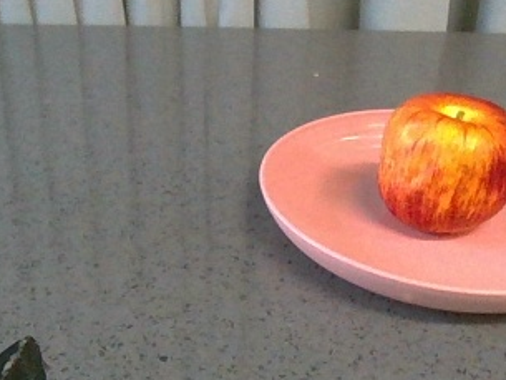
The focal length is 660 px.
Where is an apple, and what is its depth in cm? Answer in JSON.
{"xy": [448, 165], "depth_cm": 30.8}
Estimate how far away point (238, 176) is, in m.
0.41
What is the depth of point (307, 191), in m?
0.37
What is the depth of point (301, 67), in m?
0.60
